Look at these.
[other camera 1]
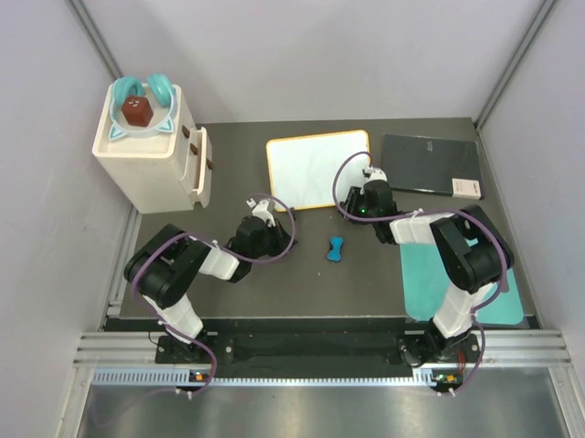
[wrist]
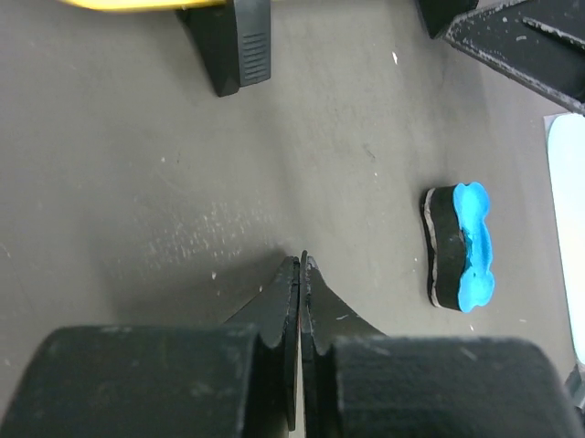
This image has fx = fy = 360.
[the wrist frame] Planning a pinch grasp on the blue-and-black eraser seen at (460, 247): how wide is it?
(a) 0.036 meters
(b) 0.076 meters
a
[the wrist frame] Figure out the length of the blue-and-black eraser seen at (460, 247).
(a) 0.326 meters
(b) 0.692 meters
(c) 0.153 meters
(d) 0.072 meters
d
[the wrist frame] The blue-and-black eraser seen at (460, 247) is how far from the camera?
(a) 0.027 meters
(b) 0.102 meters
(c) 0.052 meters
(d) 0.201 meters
d
